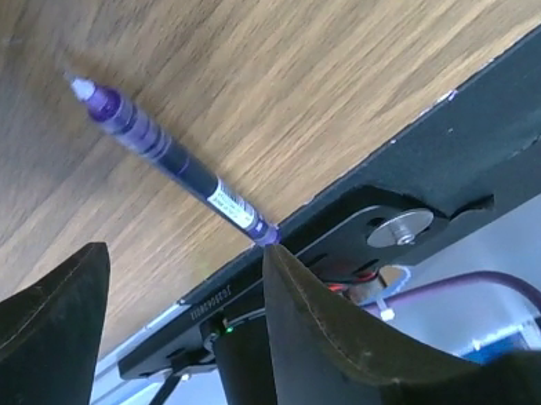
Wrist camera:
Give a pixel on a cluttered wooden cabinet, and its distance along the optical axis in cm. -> I can't find the cluttered wooden cabinet in this picture.
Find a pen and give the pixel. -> (170, 163)
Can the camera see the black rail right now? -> Yes.
